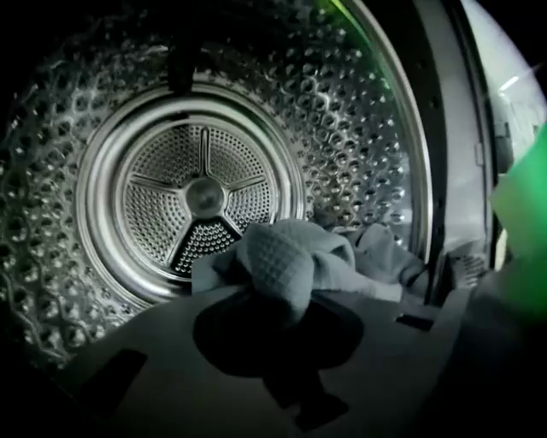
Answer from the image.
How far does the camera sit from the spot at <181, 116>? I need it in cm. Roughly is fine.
~23 centimetres
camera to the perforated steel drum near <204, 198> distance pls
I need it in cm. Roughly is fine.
~29 centimetres
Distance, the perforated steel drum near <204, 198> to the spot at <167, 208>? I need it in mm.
~88 millimetres
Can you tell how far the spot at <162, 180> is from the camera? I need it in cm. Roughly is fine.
~23 centimetres
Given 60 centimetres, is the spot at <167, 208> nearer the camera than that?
yes
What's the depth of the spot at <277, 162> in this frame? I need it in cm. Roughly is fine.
~38 centimetres
